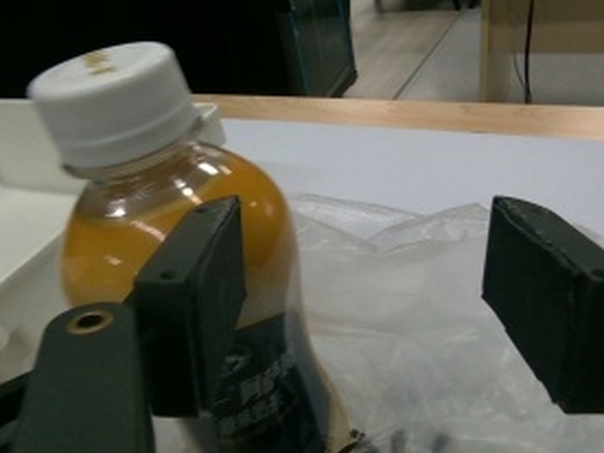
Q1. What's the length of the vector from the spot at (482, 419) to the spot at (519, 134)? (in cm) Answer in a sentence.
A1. distance from the spot at (482, 419) to the spot at (519, 134) is roughly 27.9 cm

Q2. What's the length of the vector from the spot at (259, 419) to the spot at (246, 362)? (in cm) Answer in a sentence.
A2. distance from the spot at (259, 419) to the spot at (246, 362) is roughly 2.3 cm

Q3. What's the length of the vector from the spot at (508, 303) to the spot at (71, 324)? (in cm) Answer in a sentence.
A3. distance from the spot at (508, 303) to the spot at (71, 324) is roughly 7.6 cm

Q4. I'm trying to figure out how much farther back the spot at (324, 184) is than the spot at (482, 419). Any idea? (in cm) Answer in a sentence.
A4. In this image, the spot at (324, 184) is behind the spot at (482, 419) by roughly 17.4 cm.

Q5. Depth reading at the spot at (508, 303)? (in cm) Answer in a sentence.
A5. Measured from the camera, the spot at (508, 303) is 9.1 cm away.

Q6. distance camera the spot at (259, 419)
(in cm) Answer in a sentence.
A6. From where the picture was taken, the spot at (259, 419) is about 13.9 cm away.

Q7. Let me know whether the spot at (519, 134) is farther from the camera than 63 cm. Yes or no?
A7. no

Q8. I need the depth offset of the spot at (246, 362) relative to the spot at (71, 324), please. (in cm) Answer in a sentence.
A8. Depth-wise, the spot at (246, 362) exceeds the spot at (71, 324) by 5.9 cm.

